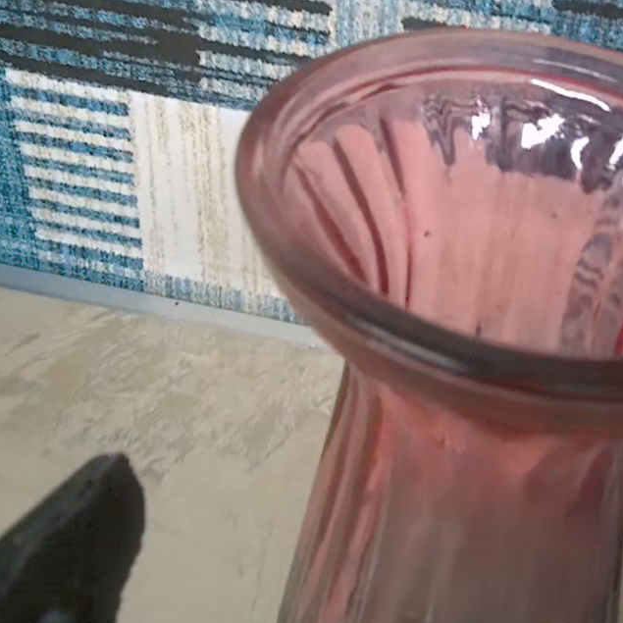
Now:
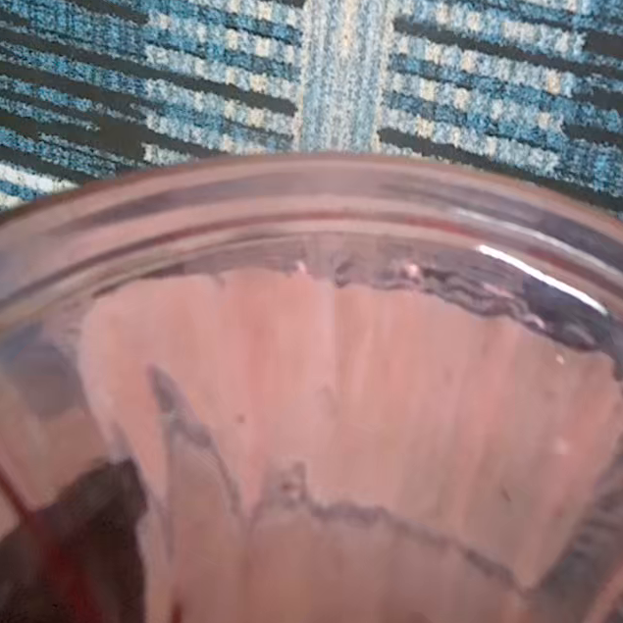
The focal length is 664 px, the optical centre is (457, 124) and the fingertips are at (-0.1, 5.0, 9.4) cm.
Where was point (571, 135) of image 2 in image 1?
[560, 9]
